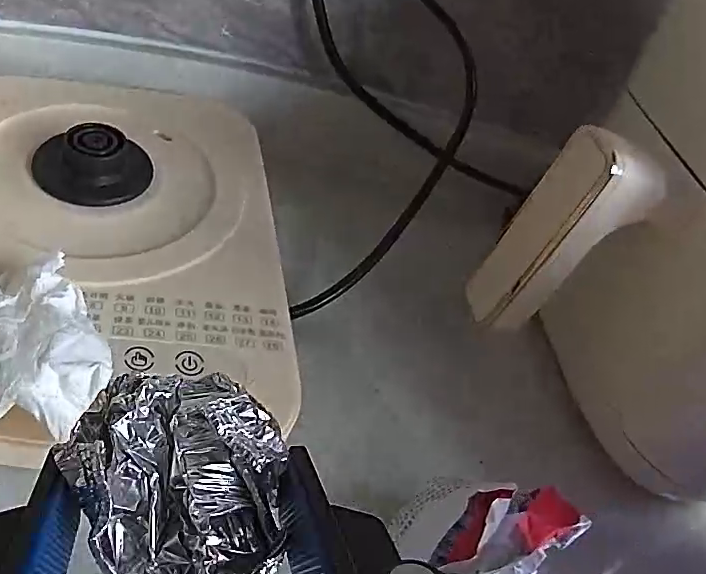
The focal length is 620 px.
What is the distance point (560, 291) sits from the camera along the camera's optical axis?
324 mm

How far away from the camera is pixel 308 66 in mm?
346

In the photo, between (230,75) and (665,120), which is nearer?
(665,120)

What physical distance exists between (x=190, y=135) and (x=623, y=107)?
23.2cm

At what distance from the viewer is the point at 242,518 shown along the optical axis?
0.11 m

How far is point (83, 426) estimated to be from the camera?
10.8 cm

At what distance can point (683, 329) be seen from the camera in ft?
0.82

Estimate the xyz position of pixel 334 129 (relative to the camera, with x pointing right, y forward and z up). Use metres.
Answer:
(-0.008, 0.361, 0.093)

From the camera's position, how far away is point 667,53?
0.27 m

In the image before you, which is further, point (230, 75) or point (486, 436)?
point (230, 75)

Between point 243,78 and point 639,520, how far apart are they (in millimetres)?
323

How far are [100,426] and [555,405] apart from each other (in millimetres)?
260

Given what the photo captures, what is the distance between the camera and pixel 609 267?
290 mm

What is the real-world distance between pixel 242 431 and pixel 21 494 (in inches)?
4.37

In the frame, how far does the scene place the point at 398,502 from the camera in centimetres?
23.6

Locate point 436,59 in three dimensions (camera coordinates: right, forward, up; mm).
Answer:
(57, 357, 136)

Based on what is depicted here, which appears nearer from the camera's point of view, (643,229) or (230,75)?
(643,229)

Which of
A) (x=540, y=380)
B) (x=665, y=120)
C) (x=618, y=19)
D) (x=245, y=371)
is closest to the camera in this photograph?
(x=245, y=371)

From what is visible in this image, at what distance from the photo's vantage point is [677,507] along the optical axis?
300mm

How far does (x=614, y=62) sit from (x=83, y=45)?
0.34m

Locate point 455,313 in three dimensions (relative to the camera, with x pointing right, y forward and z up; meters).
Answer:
(0.056, 0.329, -0.014)

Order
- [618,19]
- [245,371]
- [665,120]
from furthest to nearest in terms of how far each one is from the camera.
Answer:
[618,19] > [665,120] > [245,371]

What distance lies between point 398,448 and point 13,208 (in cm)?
19.1
